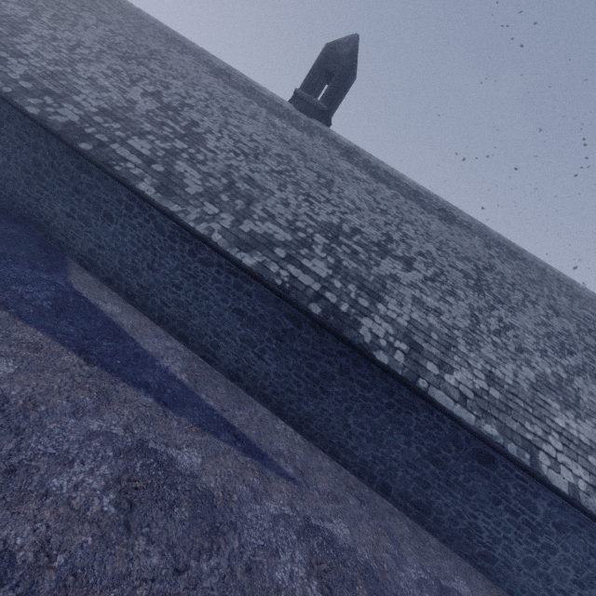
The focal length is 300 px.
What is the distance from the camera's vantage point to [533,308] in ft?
34.1

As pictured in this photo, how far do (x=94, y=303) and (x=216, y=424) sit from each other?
4.45 meters

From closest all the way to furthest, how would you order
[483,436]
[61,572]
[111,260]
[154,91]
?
1. [61,572]
2. [483,436]
3. [111,260]
4. [154,91]

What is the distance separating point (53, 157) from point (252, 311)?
7.44 meters

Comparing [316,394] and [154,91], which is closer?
[316,394]

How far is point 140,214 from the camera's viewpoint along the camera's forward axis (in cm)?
832

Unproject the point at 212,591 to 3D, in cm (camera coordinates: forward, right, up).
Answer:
(374, -107, -368)

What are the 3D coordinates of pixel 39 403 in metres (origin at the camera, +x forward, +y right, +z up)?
(4.50, -3.91, -1.60)

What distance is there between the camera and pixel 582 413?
8250mm

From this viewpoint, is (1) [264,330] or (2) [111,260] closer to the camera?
(1) [264,330]

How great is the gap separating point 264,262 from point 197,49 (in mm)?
13078

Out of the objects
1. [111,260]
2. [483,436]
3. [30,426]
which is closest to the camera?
[30,426]

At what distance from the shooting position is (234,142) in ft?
35.8

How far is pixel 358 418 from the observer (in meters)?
7.64

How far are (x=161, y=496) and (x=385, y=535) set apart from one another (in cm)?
497

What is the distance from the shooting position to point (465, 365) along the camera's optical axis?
26.2 feet

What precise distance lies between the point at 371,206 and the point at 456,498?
933 cm

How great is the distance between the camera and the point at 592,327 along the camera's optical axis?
10.8 m

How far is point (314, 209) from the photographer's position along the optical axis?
999 cm

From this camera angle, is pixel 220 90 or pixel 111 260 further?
pixel 220 90

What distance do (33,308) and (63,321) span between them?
23.2 inches

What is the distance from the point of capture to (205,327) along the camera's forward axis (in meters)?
8.21

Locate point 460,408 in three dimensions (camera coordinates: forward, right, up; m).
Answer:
(7.19, 3.92, -2.66)
